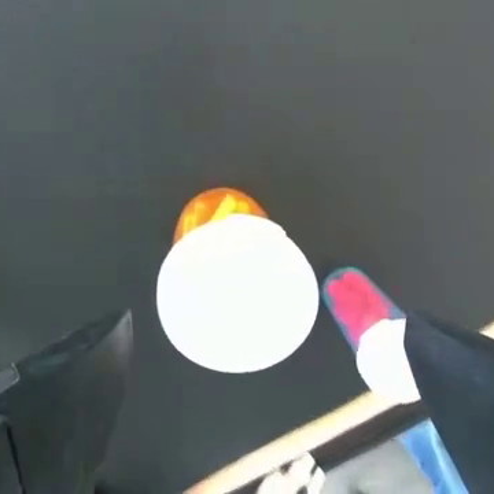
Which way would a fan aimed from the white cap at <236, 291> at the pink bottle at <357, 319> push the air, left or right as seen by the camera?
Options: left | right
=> right
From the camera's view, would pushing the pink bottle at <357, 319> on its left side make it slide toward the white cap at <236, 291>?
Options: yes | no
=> no
